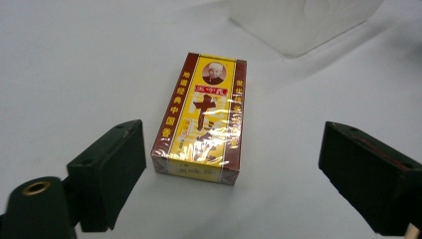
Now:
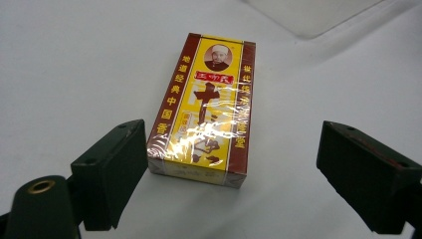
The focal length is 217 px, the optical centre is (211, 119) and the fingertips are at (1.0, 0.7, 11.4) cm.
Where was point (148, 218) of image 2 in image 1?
[150, 213]
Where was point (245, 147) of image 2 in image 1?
[238, 148]
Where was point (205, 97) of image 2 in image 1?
[203, 106]
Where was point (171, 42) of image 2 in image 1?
[173, 59]
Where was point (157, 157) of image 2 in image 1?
[163, 157]
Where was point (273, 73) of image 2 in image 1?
[263, 86]
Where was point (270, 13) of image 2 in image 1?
[259, 34]
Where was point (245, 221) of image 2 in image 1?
[239, 215]
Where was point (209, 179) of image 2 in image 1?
[207, 177]
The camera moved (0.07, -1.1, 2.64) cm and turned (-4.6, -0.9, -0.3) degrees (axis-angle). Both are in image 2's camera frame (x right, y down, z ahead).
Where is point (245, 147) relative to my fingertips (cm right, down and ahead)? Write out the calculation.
Same point in image 1: (238, 148)
Lens distortion: small
With the camera's turn undone = (238, 148) rotated by (4.6, 0.9, 0.3) degrees = (241, 131)
Parallax in y = 131 - 147 = -16 px
Pixels from centre = 131 - 119 = 12 px
Depth = (focal length × move down - pixels from centre × move ahead) / parallax = (217 × (-1.1) - 12 × 2.64) / (-16) = (-238.7 - 31.68) / (-16) = -270.38 / (-16) = 16.9 cm
Right of the camera = (x - centre x) × depth / focal length = (245 - 211) × 16.9 / 217 = 2.6 cm
Down from the camera = (y - centre y) × depth / focal length = (147 - 119) × 16.9 / 217 = 2.2 cm
From the fingertips = (right, down, depth) - fingertips = (2.6, 2.2, 16.9) - (1.0, 0.7, 11.4) = (1.6, 1.5, 5.5) cm
Between the fingers? no
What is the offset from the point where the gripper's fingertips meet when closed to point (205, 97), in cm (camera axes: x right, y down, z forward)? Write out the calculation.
Same point in image 1: (203, 106)
Lens distortion: small
With the camera's turn undone = (203, 106) rotated by (4.6, 0.9, 0.3) degrees = (206, 88)
Parallax in y = 88 - 97 = -9 px, too small to triangulate
Estimated depth ≈ 18.7 cm
Right of the camera = (x - centre x) × depth / focal length = (205 - 211) × 18.7 / 217 = -0.5 cm
Down from the camera = (y - centre y) × depth / focal length = (97 - 119) × 18.7 / 217 = -1.9 cm
From the fingertips = (right, down, depth) - fingertips = (-0.5, -1.9, 18.7) - (1.0, 0.7, 11.4) = (-1.5, -2.6, 7.3) cm
Between the fingers? no
